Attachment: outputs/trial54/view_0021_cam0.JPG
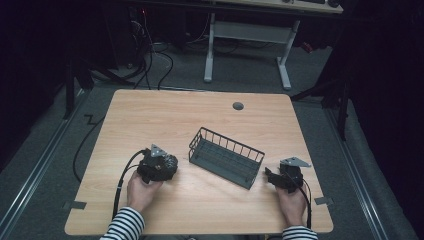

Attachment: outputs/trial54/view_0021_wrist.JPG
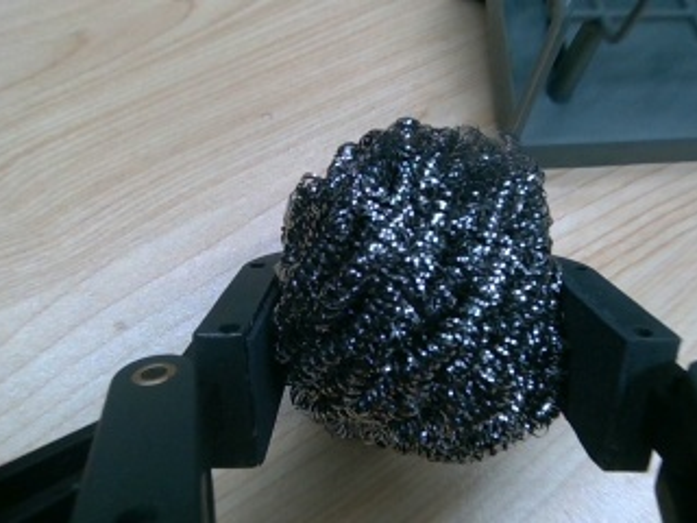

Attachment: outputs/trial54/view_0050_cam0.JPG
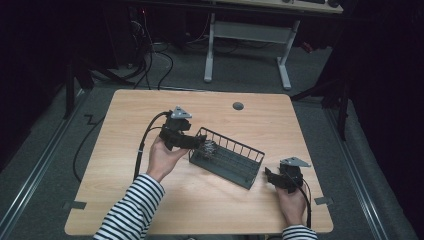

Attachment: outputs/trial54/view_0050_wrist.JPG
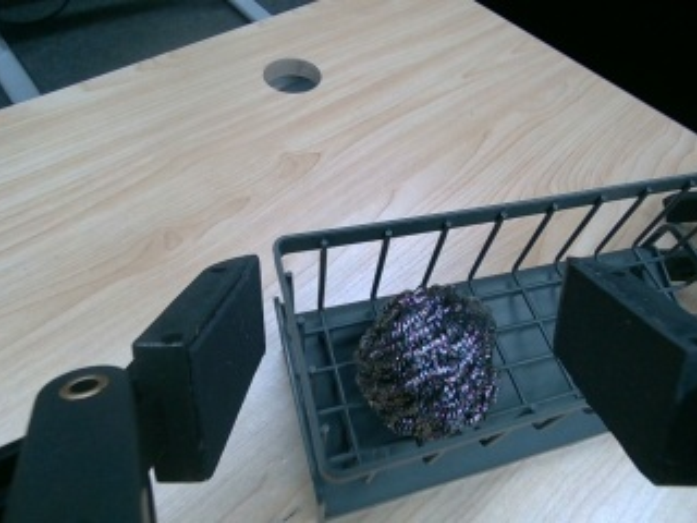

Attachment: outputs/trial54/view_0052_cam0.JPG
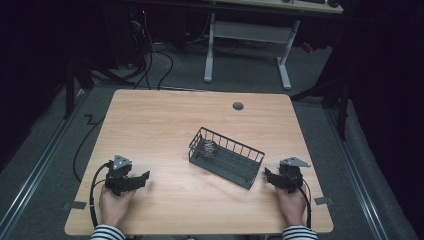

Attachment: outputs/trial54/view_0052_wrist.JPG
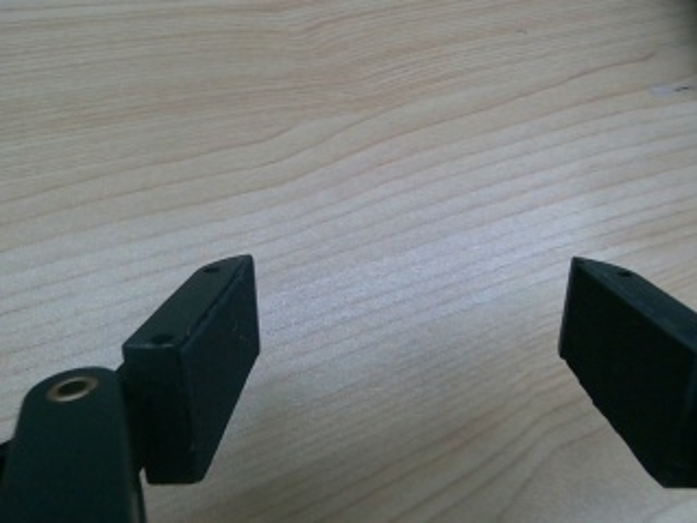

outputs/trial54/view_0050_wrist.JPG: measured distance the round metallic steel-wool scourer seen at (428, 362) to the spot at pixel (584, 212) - 24.0 cm.
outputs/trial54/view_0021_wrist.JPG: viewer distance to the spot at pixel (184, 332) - 13.5 cm.
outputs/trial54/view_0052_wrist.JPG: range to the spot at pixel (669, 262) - 14.4 cm.
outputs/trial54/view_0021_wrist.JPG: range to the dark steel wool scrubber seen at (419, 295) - 7.0 cm.
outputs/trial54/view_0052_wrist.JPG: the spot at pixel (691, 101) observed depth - 18.0 cm.
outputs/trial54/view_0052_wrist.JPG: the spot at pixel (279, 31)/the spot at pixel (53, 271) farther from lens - The spot at pixel (279, 31).
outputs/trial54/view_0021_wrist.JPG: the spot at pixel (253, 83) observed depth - 17.2 cm.
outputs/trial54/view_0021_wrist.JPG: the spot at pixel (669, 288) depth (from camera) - 14.4 cm.
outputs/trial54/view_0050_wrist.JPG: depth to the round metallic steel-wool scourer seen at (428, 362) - 16.9 cm.
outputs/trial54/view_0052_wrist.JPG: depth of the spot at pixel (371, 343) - 12.7 cm.
